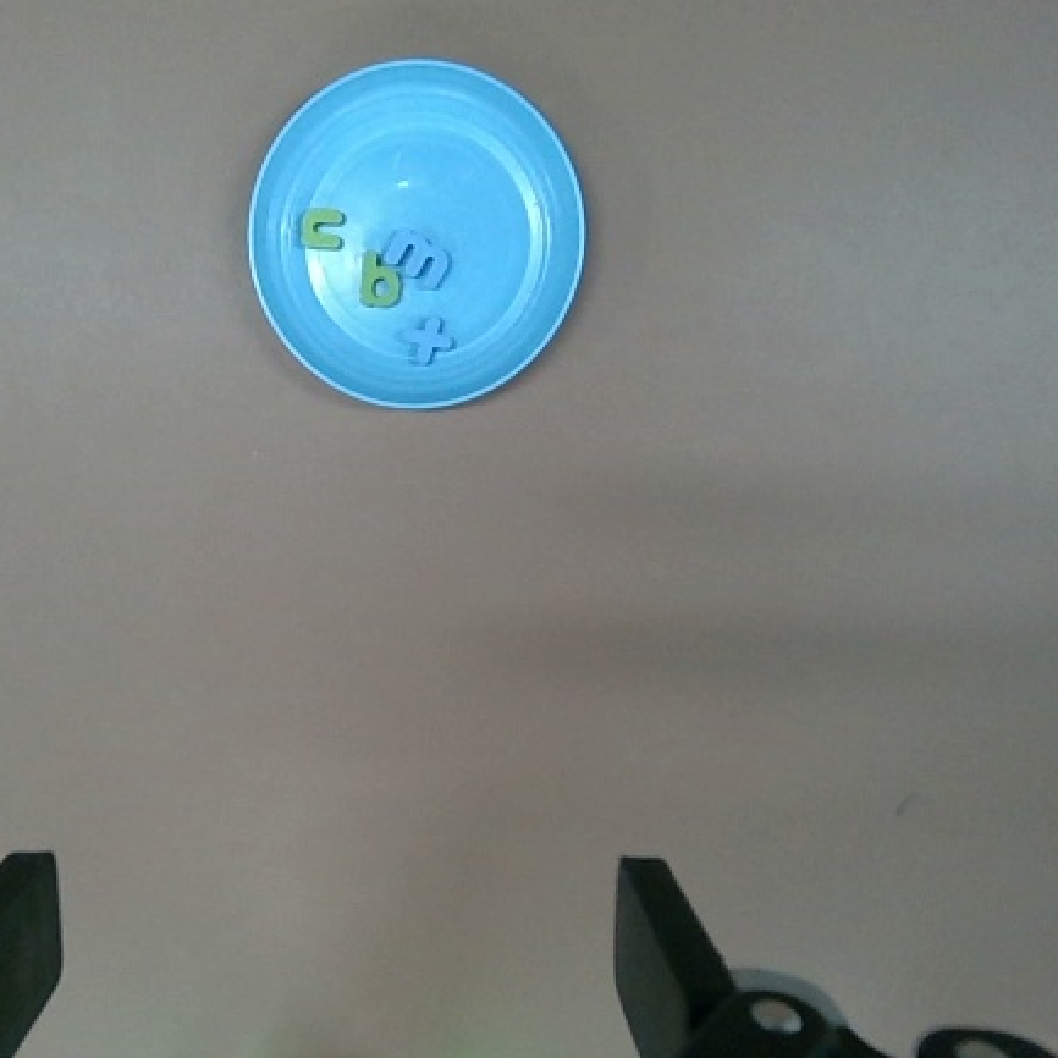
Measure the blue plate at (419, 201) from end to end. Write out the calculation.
Actual span ≈ 19.8 cm
Endpoints: (417, 62), (417, 406)
Span in the image = 406 − 62 = 344 px
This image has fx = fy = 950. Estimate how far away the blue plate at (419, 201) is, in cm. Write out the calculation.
Distance = focal length × actual span ÷ span in the image = 950 × 19.8 ÷ 344 = 54.7 cm
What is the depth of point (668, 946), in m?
0.122
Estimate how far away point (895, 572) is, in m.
0.614
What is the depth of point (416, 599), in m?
0.628
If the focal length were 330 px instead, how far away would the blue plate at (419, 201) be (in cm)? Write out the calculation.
Distance = focal length × actual span ÷ span in the image = 330 × 19.8 ÷ 344 = 19.0 cm
